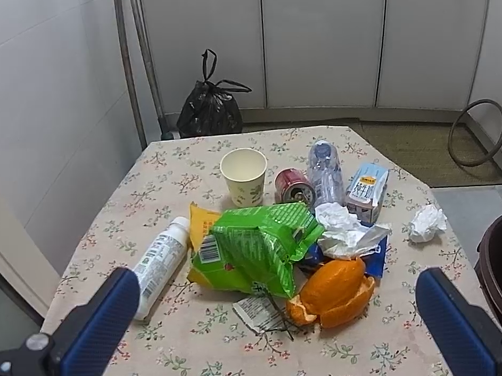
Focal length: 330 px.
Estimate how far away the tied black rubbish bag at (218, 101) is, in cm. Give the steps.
True size ≈ 16.5 cm
Edges: (190, 91), (239, 109)
Apparent size = √((239 − 190)² + (109 − 91)²) = 52 px
Depth = focal length × true size ÷ apparent size = 330 × 16.5 ÷ 52 = 104.7 cm
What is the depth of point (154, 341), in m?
0.358
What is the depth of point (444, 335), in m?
0.084
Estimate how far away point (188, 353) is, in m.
0.347
